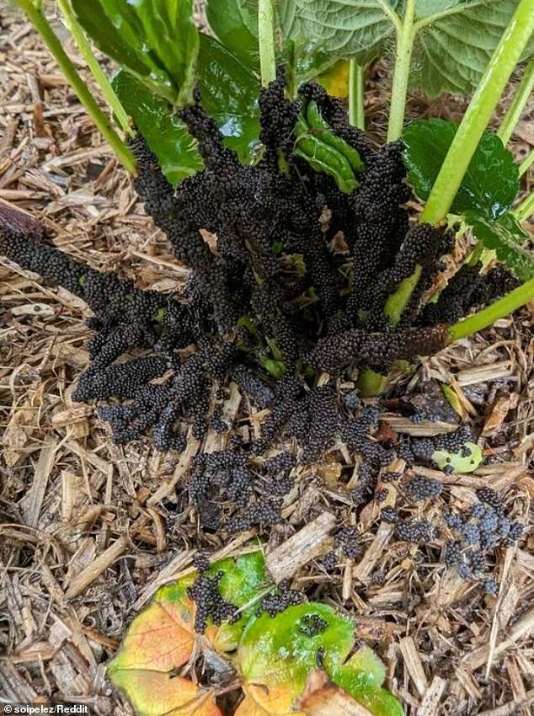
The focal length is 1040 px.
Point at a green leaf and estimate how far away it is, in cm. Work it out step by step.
Location: (230, 97)
Endpoints: (206, 34), (252, 161)
Apparent size = √((252 - 206)² + (161 - 34)²) = 135 px
Actual size ≈ 3.8 cm
Depth = focal length · actual size / apparent size = 1040 · 3.8 / 135 = 29.3 cm
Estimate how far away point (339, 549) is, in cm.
27.4
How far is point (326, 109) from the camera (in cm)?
25.3
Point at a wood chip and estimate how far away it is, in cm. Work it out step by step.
Location: (39, 483)
Endpoints: (27, 524), (52, 437)
Apparent size = √((52 - 27)² + (524 - 437)²) = 91 px
Actual size ≈ 2.5 cm
Depth = focal length · actual size / apparent size = 1040 · 2.5 / 91 = 28.6 cm
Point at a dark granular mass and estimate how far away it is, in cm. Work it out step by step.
Location: (479, 537)
Endpoints: (466, 579), (494, 490)
Apparent size = √((494 - 466)² + (579 - 490)²) = 93 px
Actual size ≈ 2.5 cm
Depth = focal length · actual size / apparent size = 1040 · 2.5 / 93 = 28.0 cm
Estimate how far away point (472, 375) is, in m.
0.302
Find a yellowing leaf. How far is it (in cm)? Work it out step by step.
Location: (158, 636)
Endpoints: (112, 677), (190, 601)
Apparent size = √((190 - 112)² + (677 - 601)²) = 109 px
Actual size ≈ 2.8 cm
Depth = focal length · actual size / apparent size = 1040 · 2.8 / 109 = 26.7 cm
